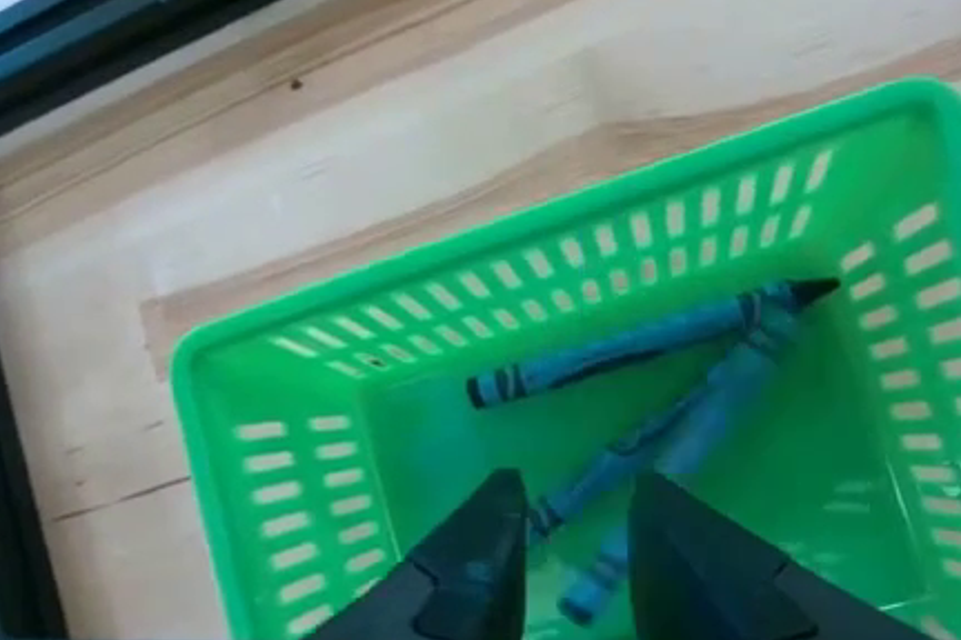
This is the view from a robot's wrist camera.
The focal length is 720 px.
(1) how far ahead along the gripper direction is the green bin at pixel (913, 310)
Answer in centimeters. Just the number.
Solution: 4.4
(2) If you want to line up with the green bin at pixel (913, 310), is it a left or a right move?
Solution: right
